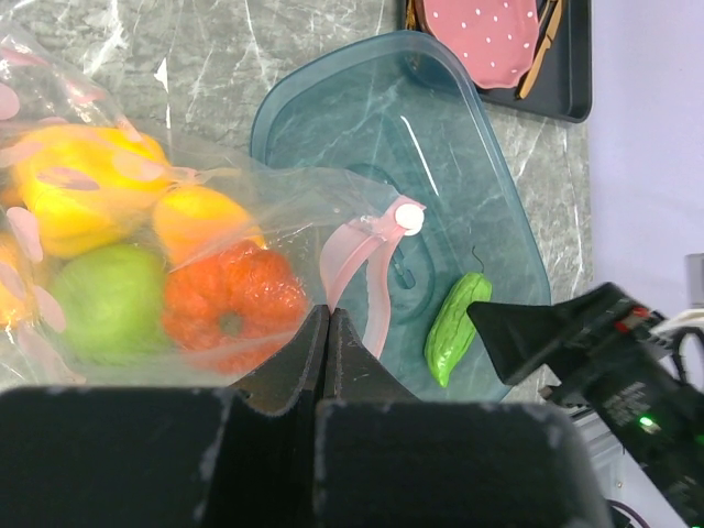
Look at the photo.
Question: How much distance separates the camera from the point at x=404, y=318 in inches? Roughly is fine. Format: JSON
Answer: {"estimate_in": 19}

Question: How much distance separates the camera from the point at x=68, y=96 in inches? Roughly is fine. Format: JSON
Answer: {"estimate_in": 13}

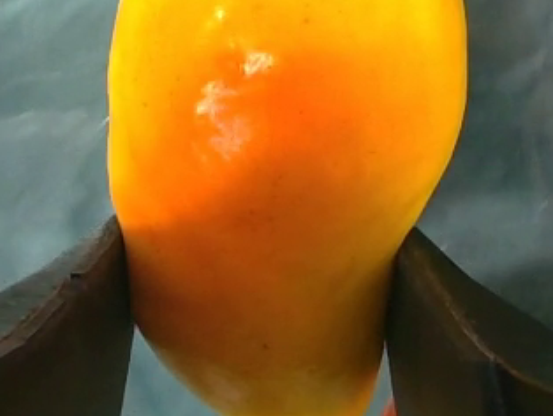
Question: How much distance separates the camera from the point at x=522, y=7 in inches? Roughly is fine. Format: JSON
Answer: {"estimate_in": 6}

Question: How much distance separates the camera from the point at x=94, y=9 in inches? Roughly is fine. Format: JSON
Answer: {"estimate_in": 7}

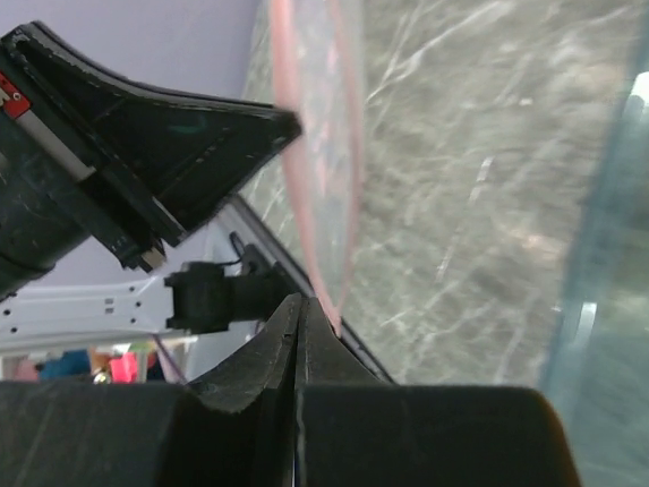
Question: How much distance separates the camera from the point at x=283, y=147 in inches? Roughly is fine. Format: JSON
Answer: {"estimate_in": 9}

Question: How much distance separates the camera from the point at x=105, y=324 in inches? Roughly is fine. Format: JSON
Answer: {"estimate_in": 18}

